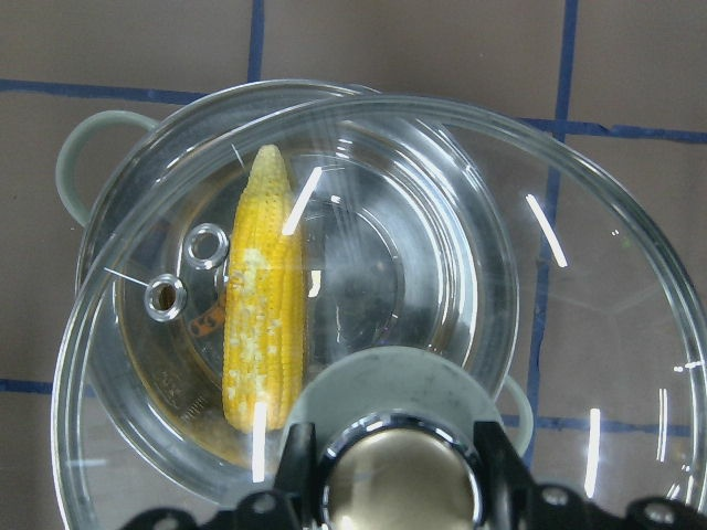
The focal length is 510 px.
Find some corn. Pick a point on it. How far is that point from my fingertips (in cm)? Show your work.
Where the fingertips would meet: pixel (393, 449), depth: about 16.0 cm
Corn: pixel (263, 331), depth: about 27.4 cm
Ahead = object depth - fingertip depth = 27.4 - 16.0 = 11.4 cm
Right of the fingertips: about -6.1 cm
Down from the fingertips: about -2.2 cm
Straight-line distance = sqrt(ahead^2 + right^2 + down^2) = sqrt(11.4^2 + (-6.1)^2 + (-2.2)^2) = 13.1 cm
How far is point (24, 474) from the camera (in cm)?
42.1
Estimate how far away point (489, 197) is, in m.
0.254
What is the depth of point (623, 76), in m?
0.399
